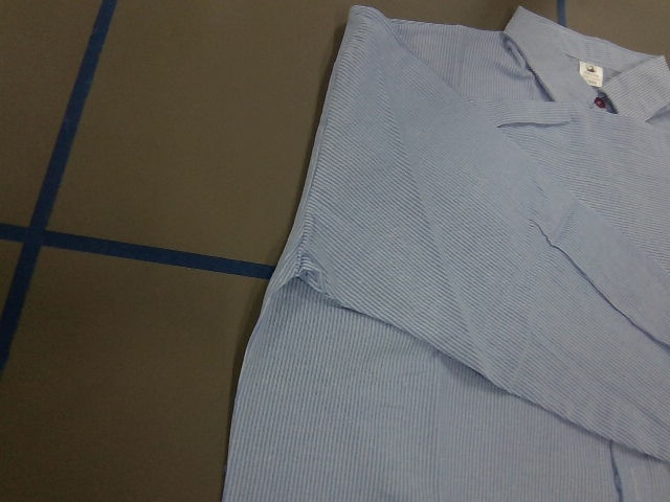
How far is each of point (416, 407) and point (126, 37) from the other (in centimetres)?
33.0

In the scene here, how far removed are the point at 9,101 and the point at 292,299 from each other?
0.22m

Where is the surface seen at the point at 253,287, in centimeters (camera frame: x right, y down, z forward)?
(-5.3, 2.2, 31.6)

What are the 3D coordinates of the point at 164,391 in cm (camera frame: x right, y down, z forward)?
(-9.9, 8.0, 28.2)

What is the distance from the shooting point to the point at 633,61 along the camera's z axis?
485 mm

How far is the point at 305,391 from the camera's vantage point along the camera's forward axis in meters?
0.30

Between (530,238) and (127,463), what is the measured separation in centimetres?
31.5

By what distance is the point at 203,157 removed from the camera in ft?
1.10

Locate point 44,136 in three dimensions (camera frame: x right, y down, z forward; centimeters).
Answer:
(-18.8, -7.6, 31.3)

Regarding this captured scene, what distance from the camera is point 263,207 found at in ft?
1.10

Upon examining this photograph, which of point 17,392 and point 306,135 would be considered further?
point 306,135

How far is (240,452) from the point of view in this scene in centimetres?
27.9

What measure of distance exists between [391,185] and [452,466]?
197 mm

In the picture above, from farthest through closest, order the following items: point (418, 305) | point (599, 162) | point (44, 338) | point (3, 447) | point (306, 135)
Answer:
point (599, 162) > point (306, 135) > point (418, 305) > point (44, 338) > point (3, 447)

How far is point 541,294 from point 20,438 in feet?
1.14

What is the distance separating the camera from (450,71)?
0.42 metres

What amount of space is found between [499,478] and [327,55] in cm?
33.5

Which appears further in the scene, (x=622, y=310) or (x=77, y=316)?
(x=622, y=310)

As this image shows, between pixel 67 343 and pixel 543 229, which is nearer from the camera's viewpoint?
pixel 67 343

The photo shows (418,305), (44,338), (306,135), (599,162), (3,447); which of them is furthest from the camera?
(599,162)

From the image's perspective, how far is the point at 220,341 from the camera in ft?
0.98

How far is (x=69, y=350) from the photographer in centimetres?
27.7

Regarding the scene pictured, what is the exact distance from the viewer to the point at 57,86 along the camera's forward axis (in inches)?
12.87
